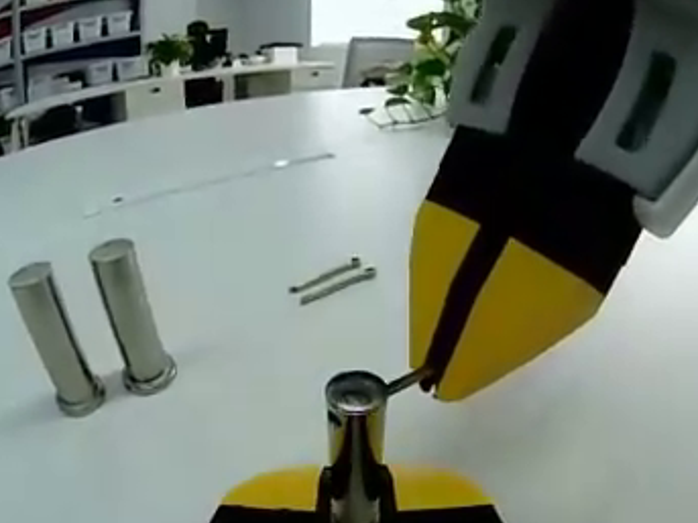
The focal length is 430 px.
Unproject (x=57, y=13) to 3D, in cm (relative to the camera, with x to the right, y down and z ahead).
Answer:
(-331.2, -288.7, 349.2)

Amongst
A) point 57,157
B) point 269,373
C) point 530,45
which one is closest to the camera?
point 530,45

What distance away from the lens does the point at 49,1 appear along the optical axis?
3289 mm

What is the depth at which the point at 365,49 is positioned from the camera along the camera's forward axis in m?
1.99

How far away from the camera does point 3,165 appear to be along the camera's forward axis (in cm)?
60.4

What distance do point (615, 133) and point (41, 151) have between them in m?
0.90

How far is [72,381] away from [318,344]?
0.12 metres

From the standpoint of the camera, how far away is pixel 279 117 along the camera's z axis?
2.511 feet

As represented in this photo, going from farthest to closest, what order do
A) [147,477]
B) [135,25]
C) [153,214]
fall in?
1. [135,25]
2. [153,214]
3. [147,477]

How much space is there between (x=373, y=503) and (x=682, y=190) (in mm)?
111

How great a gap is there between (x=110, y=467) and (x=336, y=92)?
1.14m

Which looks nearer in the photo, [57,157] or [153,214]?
[153,214]

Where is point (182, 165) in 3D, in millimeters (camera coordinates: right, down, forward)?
(-199, -116, 481)

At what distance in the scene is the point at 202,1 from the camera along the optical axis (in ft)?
15.00

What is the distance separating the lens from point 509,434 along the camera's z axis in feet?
0.50

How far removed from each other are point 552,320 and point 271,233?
250mm

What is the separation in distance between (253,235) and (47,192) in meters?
0.33

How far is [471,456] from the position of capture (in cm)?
14.4

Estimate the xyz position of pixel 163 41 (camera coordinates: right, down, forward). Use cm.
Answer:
(-145.0, -174.6, 286.3)

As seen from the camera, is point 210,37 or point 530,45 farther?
point 210,37

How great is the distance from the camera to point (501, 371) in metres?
0.09

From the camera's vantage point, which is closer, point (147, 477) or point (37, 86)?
point (147, 477)

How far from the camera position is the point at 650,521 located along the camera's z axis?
10.7cm
